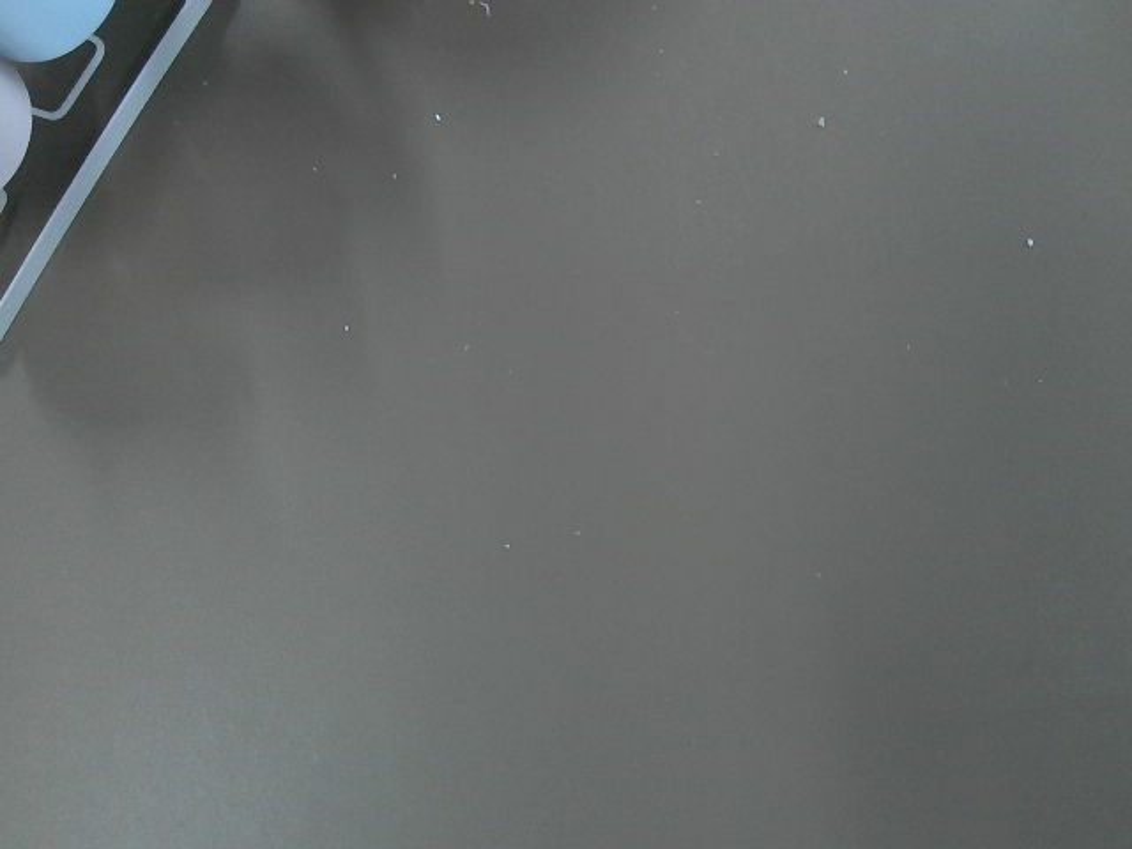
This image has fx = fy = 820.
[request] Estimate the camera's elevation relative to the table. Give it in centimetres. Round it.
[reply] About 40cm.
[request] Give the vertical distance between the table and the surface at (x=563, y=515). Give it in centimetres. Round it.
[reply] About 0cm.
